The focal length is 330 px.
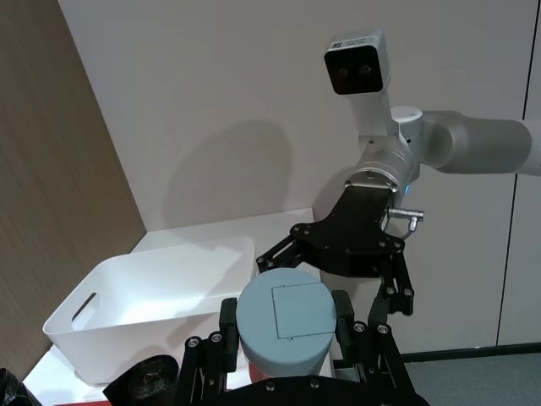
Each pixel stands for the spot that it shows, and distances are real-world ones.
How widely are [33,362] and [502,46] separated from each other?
1.10 metres

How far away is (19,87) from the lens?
60.0 cm

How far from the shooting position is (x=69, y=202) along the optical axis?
0.68 metres

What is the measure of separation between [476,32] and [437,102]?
0.16 m

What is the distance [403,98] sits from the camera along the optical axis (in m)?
0.78

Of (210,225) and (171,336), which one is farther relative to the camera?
(210,225)

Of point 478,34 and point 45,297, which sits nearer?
point 45,297

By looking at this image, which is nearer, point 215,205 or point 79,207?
point 79,207

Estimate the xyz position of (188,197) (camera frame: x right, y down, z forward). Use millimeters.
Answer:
(-225, -2, 906)

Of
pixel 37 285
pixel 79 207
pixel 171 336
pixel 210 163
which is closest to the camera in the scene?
pixel 171 336

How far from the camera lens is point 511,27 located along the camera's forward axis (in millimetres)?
710

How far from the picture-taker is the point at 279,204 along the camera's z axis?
2.960ft

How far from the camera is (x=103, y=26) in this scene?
29.22 inches

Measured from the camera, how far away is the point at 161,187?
899 mm

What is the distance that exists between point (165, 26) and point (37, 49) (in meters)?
0.26

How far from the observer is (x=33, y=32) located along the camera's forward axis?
646 mm

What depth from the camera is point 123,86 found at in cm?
79.8

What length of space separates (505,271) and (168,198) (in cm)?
97.6

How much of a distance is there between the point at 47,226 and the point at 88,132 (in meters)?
0.25

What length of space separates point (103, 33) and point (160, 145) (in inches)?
10.88

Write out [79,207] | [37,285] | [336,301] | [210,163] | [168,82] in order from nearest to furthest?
[336,301], [37,285], [79,207], [168,82], [210,163]

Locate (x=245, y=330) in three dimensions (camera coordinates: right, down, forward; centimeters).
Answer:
(-1.3, 6.4, 16.2)

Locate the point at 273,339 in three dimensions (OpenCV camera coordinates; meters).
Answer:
(0.001, 0.068, 0.160)
